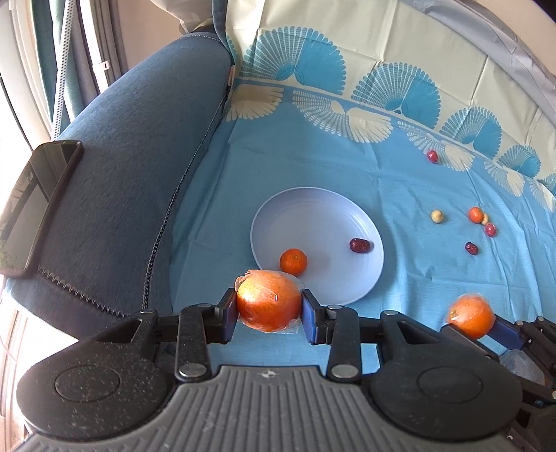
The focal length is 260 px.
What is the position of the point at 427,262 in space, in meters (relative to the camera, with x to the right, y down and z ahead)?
(0.269, 0.052, 0.385)

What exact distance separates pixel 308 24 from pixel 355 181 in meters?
0.40

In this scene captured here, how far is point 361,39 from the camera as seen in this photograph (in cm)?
47.5

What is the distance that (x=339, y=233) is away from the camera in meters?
0.39

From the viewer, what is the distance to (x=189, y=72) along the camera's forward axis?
1.291 feet

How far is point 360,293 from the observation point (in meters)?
0.33

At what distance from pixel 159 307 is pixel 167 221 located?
4.92 inches

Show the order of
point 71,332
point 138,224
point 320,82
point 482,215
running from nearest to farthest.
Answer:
1. point 71,332
2. point 138,224
3. point 482,215
4. point 320,82

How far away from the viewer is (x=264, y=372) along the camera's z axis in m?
0.06

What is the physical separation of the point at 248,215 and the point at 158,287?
0.569 ft

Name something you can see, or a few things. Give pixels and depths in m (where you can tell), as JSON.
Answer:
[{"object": "pale plate", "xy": [323, 215], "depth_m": 0.407}, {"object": "phone", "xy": [34, 204]}, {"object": "small mandarin", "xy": [293, 260], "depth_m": 0.335}, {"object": "red date", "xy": [359, 245], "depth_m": 0.371}]

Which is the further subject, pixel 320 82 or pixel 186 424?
pixel 320 82

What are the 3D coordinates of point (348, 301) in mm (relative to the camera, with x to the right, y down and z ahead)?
(101, 91, 320)

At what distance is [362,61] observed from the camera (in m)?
0.52

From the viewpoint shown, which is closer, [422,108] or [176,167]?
[176,167]

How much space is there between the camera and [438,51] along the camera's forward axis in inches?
17.64

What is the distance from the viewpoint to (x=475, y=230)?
44.5cm

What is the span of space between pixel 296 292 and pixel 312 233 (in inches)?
10.47
